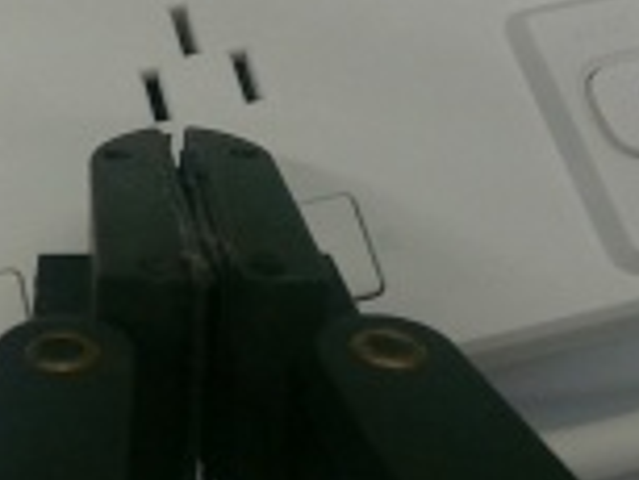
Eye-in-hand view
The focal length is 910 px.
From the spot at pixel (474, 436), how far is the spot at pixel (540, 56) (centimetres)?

Straight line: 7.8 cm.

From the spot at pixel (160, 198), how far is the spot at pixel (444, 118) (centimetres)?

Straight line: 5.4 cm.

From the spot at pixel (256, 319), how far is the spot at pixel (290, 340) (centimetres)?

Straight line: 0.3 cm.

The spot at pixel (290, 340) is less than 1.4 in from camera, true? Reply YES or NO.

NO

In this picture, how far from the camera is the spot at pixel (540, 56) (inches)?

Roughly 5.2 in.

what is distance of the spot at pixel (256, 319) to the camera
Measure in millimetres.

Maybe 76 mm.

